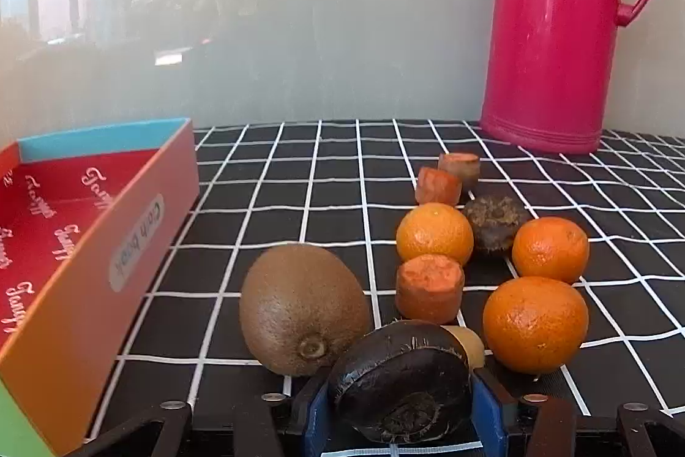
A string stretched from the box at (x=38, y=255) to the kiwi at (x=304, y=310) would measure 21.4 cm.
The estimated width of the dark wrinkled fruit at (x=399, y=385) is 4.0 cm.
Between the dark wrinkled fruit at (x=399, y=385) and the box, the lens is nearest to the dark wrinkled fruit.
